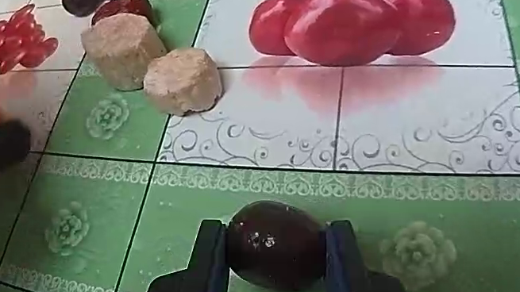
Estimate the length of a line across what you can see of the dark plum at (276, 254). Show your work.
Physical size: about 2.2 cm
Edges: (276, 201), (276, 289)
Size in the image = 289 - 201 = 88 px
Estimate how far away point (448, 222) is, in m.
0.142
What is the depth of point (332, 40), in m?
0.198
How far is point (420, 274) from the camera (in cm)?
13.4
